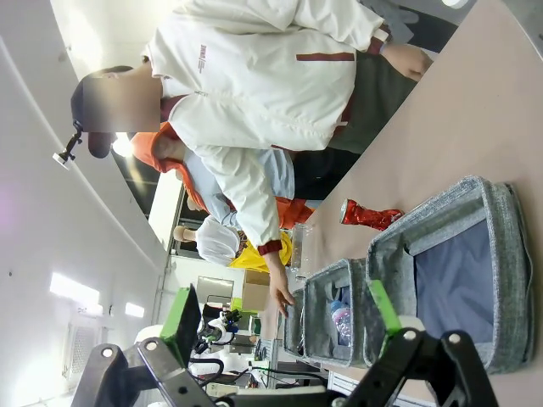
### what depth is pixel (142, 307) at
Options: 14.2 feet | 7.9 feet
14.2 feet

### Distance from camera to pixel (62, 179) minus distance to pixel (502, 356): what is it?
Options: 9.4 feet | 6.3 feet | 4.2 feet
6.3 feet

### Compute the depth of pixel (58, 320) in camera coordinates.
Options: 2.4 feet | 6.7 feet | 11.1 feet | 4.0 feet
6.7 feet

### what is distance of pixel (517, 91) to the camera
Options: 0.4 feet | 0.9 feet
0.9 feet

